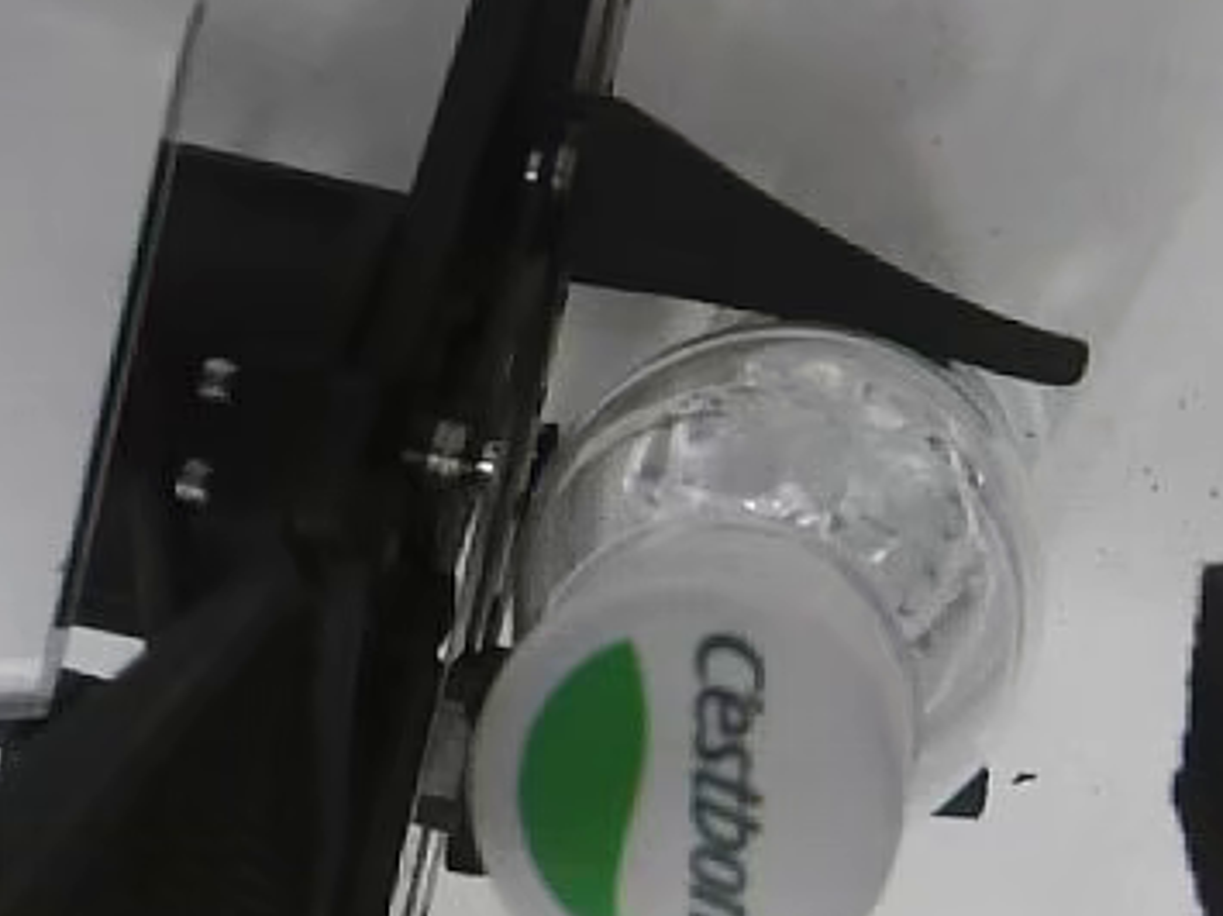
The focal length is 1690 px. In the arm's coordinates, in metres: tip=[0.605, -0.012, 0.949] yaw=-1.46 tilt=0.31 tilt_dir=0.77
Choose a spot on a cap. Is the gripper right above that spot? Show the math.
Cap: at (690, 793)
Spot straight below the gripper: (756, 701)
Gap right in the image: about -0.002 m
Gap up in the image: about -0.003 m
Image right, in the arm's axes = (cos(yaw), sin(yaw)) = (cos(-1.46), sin(-1.46)) = (0.111, -0.994)
Image up, in the arm's axes = (-sin(yaw), cos(yaw)) = (0.994, 0.111)
Move = gap right * image right + gap up * image up = -0.002 * (0.111, -0.994) + (-0.003) * (0.994, 0.111) = (-0.003, 0.002) m
Target = tip + move = (0.605, -0.012) + (-0.003, 0.002) = (0.602, -0.010) m
Length of the move = sqrt((-0.003)^2 + 0.002^2) = 0.004 m
Lined up (within 0.02 m)? 0.004 < 0.02, so yes
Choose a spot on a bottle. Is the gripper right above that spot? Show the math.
Bottle: at (818, 497)
Spot straight below the gripper: (756, 701)
Gap right in the image: about -0.006 m (as if seen from straight overhead; perspective puts the point's pixel right of the landing spot)
Gap up in the image: about -0.004 m
Image right, in the arm's axes = (cos(yaw), sin(yaw)) = (cos(-1.46), sin(-1.46)) = (0.111, -0.994)
Image up, in the arm's axes = (-sin(yaw), cos(yaw)) = (0.994, 0.111)
Move = gap right * image right + gap up * image up = -0.006 * (0.111, -0.994) + (-0.004) * (0.994, 0.111) = (-0.005, 0.006) m
Target = tip + move = (0.605, -0.012) + (-0.005, 0.006) = (0.600, -0.006) m
Length of the move = sqrt((-0.005)^2 + 0.006^2) = 0.008 m
Lined up (within 0.02 m)? 0.008 < 0.02, so yes
